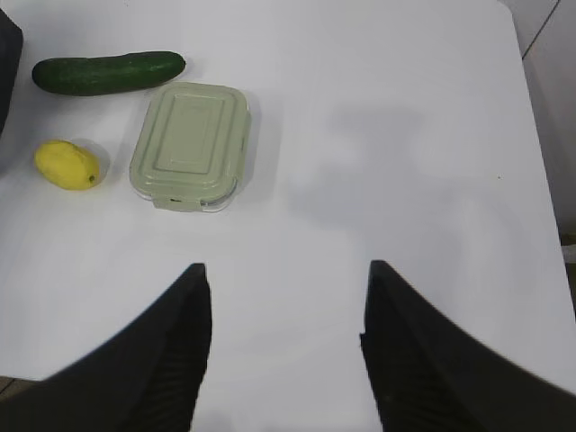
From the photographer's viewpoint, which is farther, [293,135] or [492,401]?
[293,135]

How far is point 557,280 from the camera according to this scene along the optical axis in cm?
44.1

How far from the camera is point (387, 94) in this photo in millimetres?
550

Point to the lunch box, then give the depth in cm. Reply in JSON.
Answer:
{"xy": [191, 144], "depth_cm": 43.8}

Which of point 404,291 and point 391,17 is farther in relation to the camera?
point 391,17

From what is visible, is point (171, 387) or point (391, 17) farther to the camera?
point (391, 17)

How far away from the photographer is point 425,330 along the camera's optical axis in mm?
83

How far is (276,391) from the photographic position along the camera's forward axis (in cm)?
38.9

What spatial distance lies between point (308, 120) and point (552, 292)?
0.314m

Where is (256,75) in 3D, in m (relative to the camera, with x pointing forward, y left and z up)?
(0.561, 0.042, 0.158)

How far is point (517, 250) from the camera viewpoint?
1.495 ft

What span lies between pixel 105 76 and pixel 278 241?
10.93 inches

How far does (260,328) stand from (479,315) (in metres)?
0.208

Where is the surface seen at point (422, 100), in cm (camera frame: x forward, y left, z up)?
(54.7, -16.4, 12.2)

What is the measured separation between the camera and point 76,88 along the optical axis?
1.684 feet

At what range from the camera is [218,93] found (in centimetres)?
47.1

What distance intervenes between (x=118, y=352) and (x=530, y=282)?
455 mm

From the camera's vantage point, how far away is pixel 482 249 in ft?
1.494
